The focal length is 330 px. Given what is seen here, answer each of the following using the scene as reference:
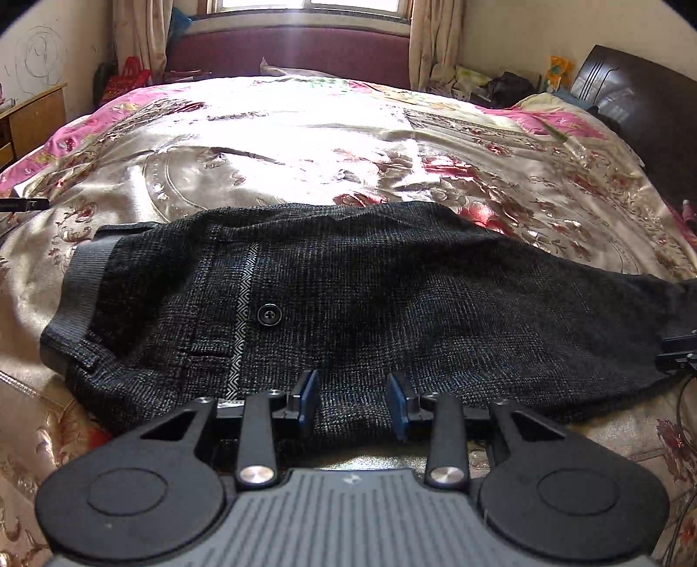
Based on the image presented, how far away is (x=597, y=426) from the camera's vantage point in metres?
0.160

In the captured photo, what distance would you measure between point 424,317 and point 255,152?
30.7cm

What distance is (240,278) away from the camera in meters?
0.194

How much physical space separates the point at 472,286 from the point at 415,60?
208.4 centimetres

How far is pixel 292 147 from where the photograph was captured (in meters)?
0.403

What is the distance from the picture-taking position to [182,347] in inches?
6.29

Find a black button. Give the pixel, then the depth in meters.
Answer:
(269, 314), 0.184 meters

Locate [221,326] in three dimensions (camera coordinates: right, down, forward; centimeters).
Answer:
(-7.4, 1.2, 17.4)

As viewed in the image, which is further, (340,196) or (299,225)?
(340,196)

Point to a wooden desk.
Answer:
[31,114]

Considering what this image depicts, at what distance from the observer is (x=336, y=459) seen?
0.137 meters

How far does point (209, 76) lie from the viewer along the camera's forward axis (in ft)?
4.806

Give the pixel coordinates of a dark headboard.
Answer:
[632,100]

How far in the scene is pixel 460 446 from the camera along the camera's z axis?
71 millimetres

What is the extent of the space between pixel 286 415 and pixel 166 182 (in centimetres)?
31.9

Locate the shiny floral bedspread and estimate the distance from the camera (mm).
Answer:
(327, 148), 419 mm

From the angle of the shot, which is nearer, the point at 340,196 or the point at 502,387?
the point at 502,387

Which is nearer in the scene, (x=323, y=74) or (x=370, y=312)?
(x=370, y=312)

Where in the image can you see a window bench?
(288, 48)

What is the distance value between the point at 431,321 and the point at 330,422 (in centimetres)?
9.1

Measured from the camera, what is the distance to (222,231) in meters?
0.217

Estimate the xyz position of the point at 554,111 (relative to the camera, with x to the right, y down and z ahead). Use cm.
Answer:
(80.4, -76.5, 93.3)
